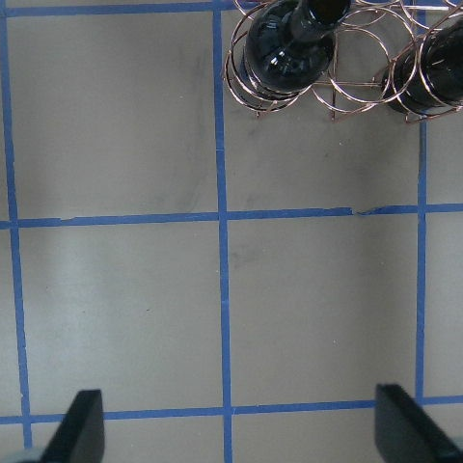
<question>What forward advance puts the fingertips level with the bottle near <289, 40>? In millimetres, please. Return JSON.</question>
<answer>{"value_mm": 182}</answer>
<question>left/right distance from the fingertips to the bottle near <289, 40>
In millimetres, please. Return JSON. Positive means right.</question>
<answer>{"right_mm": 51}</answer>
